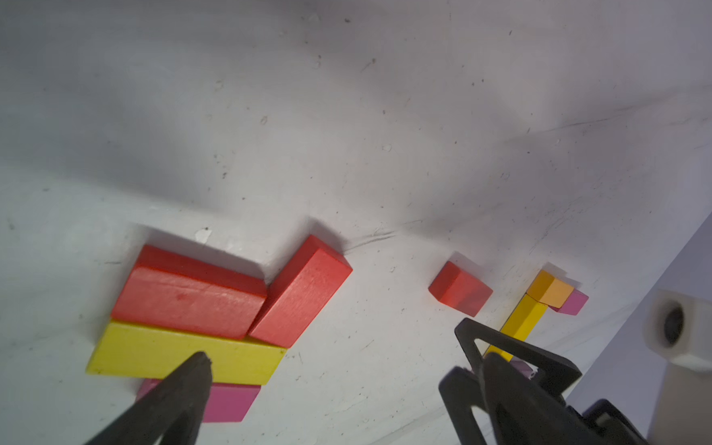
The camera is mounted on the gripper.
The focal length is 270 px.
Check whether the distance from the camera to pixel 389,23 is below 7 inches. Write 1 for yes and 0 for no. 1
For pixel 478,288 and pixel 441,34, how much farther from the camera is the first? A rough figure will do. Reply in plain English. The gap is 4 inches.
I'd like the distance from the camera to pixel 196,429. A rough figure will do. Reply in plain English. Estimated at 3 inches.
